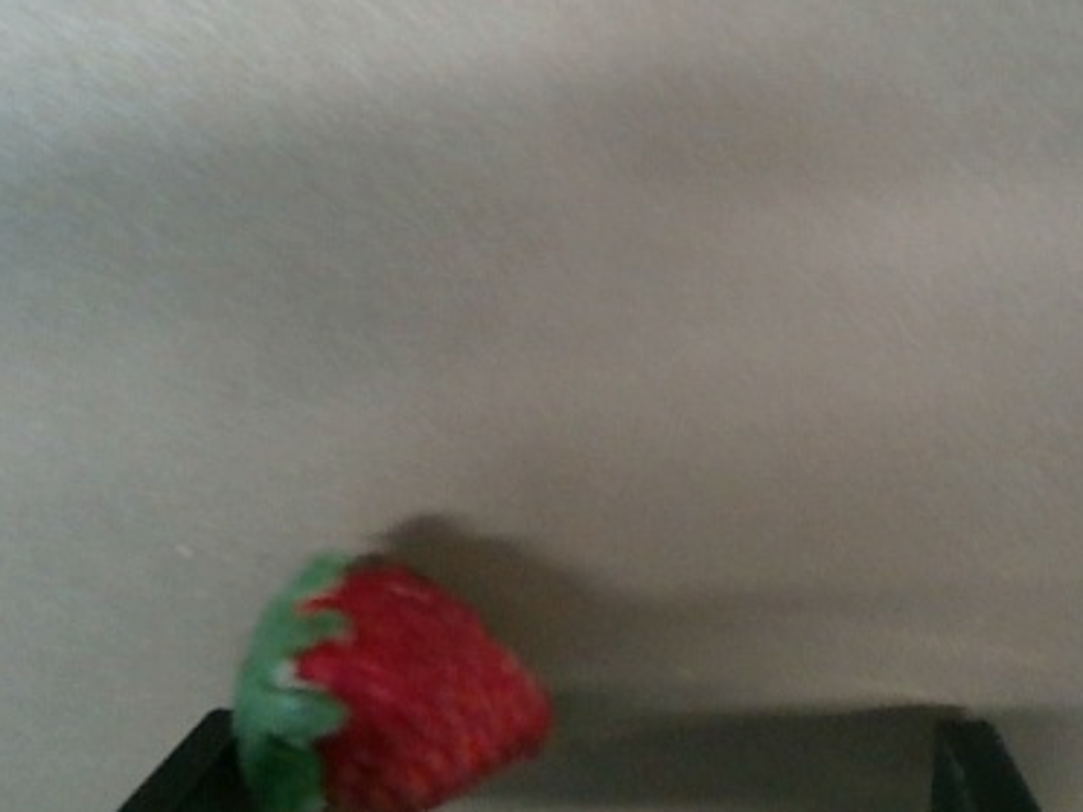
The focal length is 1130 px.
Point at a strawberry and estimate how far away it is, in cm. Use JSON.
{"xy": [382, 699], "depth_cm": 12.6}
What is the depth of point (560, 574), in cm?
14.0
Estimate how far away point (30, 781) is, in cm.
15.6
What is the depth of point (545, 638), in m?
0.143
